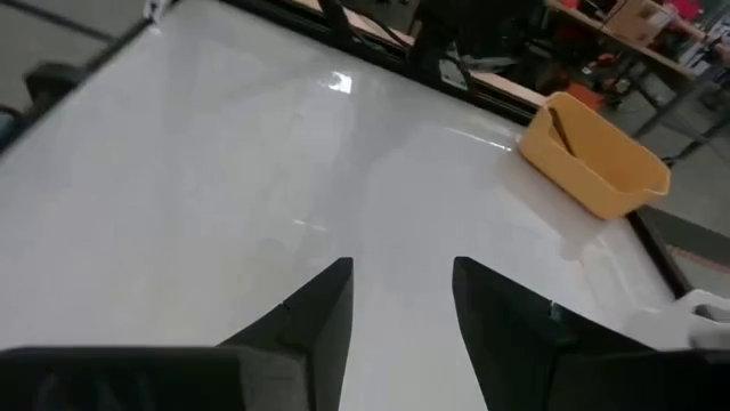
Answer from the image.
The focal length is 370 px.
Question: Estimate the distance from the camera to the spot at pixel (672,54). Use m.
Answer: 2.815 m

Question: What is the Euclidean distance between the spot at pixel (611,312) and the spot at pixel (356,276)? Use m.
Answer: 0.305 m

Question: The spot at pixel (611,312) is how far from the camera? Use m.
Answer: 0.408 m

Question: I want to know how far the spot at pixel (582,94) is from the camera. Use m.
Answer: 2.732 m

